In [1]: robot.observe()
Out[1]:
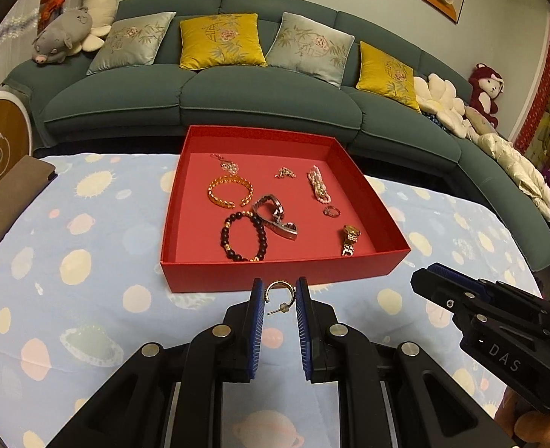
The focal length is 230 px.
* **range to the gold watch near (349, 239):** 257 millimetres
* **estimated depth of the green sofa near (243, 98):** 729 millimetres
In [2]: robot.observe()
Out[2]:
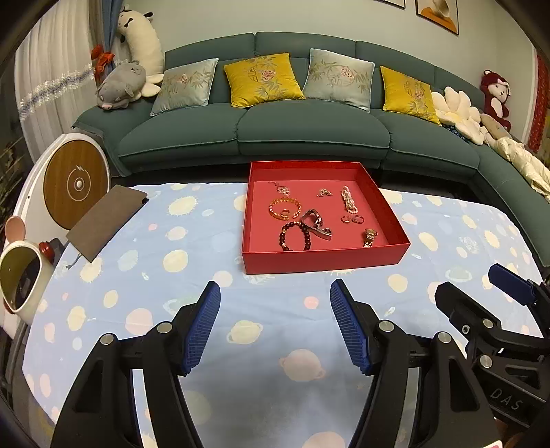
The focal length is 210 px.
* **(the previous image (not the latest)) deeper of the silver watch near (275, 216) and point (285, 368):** The silver watch near (275, 216)
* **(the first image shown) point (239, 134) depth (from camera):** 337 millimetres
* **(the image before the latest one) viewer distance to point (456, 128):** 1031 millimetres
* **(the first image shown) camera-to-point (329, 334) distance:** 76 millimetres
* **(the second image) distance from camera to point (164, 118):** 935 millimetres
